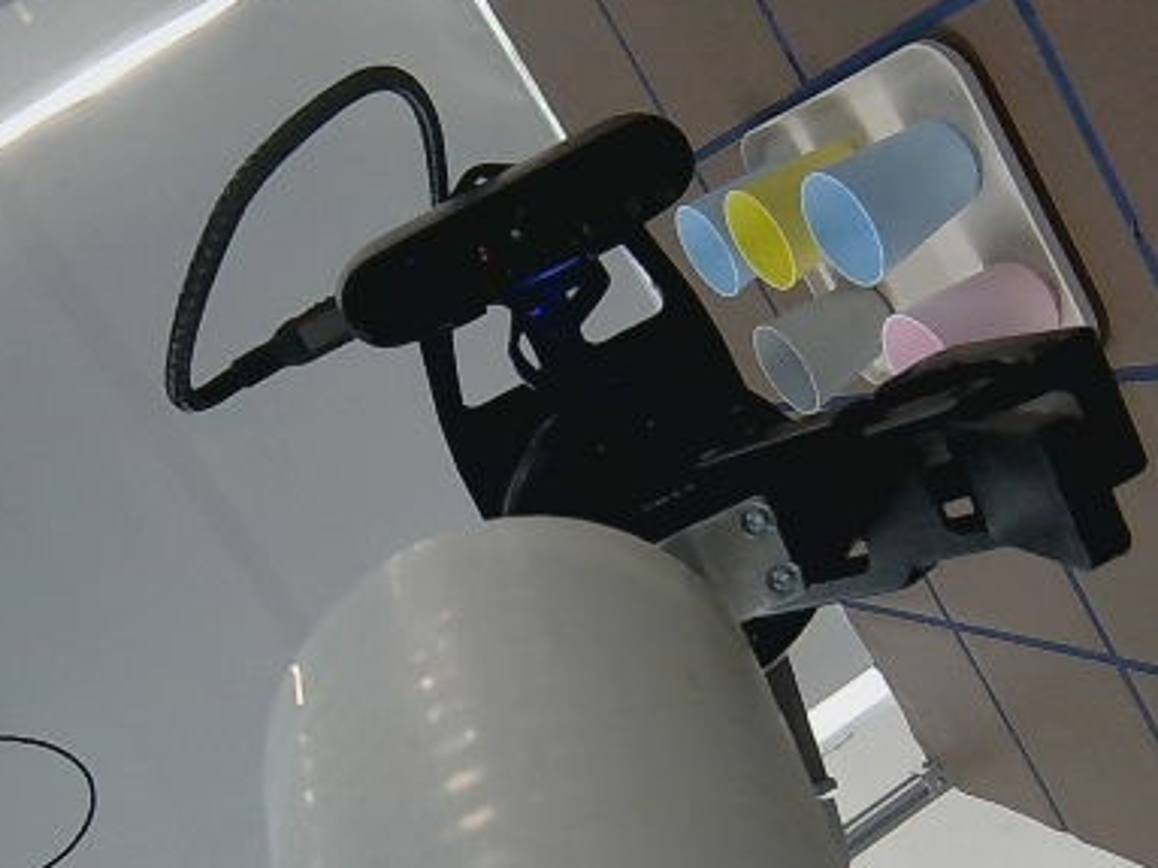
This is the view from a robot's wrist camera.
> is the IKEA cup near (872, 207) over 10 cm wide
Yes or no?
No
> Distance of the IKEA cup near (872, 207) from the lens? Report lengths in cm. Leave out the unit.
81.1
